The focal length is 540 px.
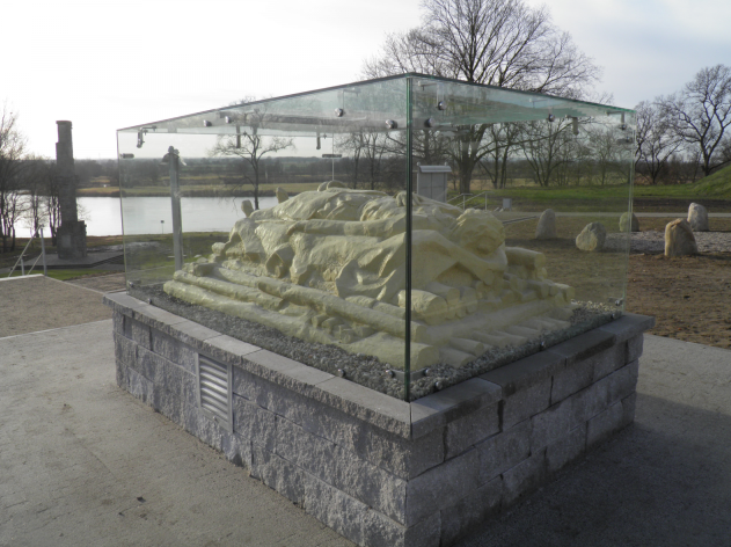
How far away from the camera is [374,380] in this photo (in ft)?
8.83

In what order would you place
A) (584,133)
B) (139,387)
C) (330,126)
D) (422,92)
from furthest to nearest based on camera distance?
(139,387), (584,133), (330,126), (422,92)

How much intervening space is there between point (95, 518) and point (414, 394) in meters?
1.89

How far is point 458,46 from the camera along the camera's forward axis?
2111 cm

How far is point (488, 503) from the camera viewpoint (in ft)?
9.32

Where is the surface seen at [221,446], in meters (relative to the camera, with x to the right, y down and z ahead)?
(-0.96, 1.16, 3.60)

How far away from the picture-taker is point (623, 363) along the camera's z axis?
3836 mm

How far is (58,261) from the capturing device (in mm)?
19271

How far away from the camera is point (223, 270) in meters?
4.35

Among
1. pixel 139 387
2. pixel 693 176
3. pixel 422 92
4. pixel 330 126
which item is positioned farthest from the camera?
pixel 693 176

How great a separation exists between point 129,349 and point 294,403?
7.74 ft

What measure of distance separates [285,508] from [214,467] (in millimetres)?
690

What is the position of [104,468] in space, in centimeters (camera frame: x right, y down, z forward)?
(-166, 124, 342)

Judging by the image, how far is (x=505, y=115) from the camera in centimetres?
331

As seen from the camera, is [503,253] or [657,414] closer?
[503,253]

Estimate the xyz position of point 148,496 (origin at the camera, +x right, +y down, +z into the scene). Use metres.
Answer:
(-1.25, 1.29, 3.11)

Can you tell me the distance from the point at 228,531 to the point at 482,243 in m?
2.14

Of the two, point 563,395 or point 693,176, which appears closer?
point 563,395

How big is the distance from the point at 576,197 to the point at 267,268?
7.40ft

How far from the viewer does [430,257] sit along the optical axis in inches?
116

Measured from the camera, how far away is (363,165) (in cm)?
295

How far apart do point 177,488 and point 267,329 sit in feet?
3.53
